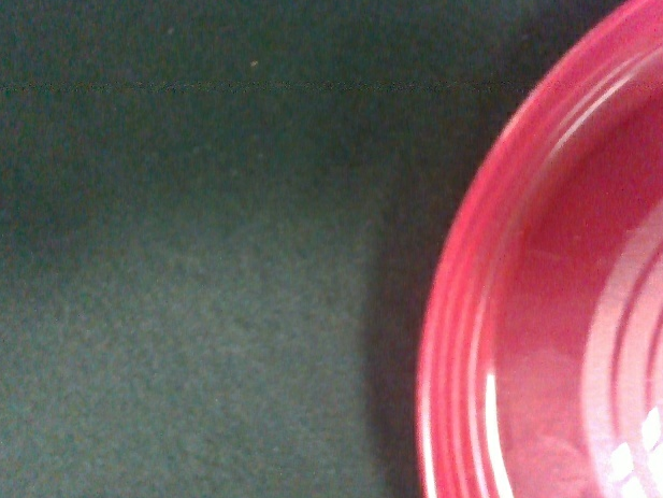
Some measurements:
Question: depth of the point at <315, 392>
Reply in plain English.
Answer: It's roughly 5.5in from the lens.

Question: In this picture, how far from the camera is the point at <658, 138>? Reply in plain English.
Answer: The depth is 5.3in.

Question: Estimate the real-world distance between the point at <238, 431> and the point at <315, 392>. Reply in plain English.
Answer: About 0.7in apart.

